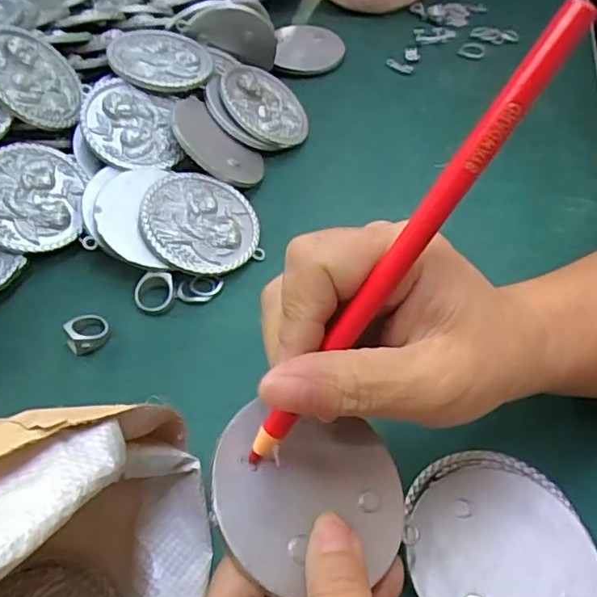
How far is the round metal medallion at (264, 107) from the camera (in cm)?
42.9
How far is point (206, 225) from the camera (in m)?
0.361
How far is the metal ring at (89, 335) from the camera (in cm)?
33.4
